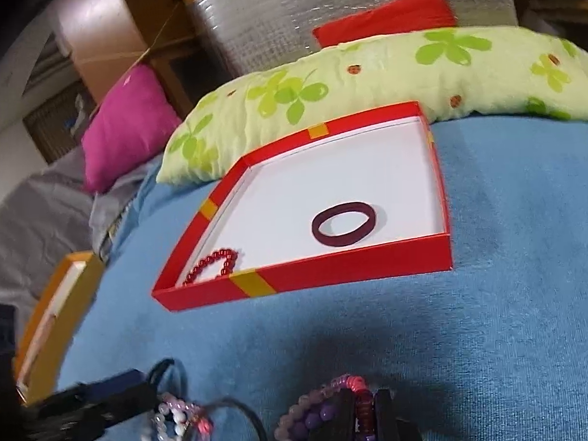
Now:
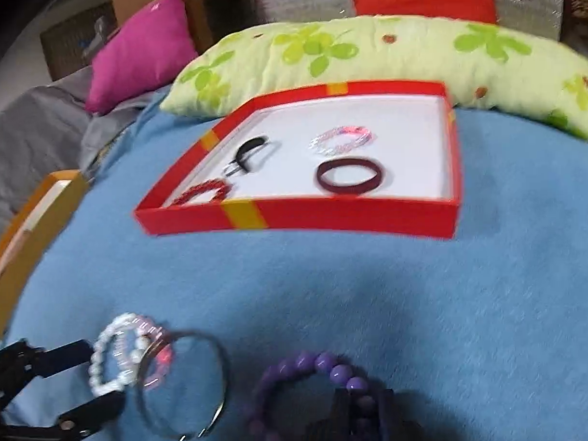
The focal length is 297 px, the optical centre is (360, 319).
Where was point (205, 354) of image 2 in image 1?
[240, 421]
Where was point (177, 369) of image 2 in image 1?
[217, 438]
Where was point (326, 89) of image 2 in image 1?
[308, 134]
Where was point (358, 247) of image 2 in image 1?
[363, 297]
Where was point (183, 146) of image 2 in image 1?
[185, 219]
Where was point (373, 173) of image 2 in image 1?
[366, 217]
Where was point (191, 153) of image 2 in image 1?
[194, 225]
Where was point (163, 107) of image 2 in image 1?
[159, 180]
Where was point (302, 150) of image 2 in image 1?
[297, 203]
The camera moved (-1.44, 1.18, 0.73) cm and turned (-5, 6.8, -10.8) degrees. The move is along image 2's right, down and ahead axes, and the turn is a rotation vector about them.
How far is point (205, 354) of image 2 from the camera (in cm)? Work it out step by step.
Same point in image 1: (240, 421)
Lens distortion: too large to triangulate
Depth ≈ 14.9 cm
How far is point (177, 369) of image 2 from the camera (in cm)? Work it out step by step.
Same point in image 1: (217, 438)
Lens distortion: too large to triangulate
Depth ≈ 14.6 cm
